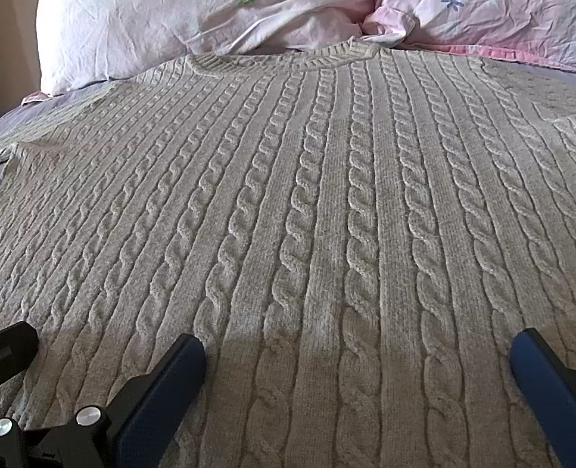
the spot at (408,264) depth estimate:
14 centimeters
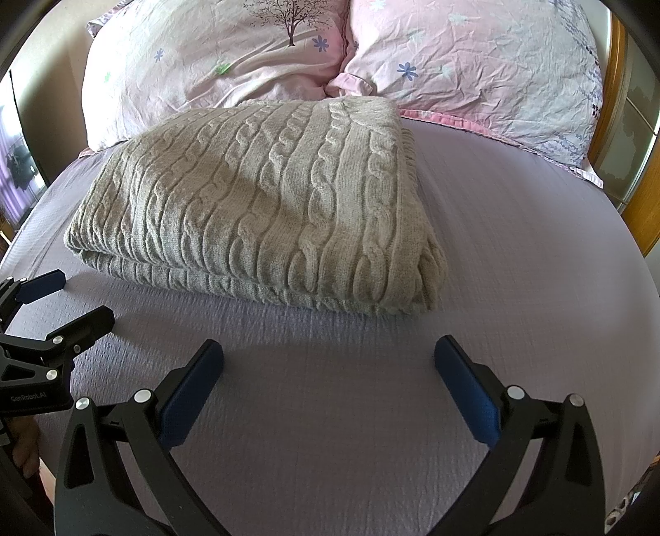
the spot at (470,393) depth estimate:
7 centimeters
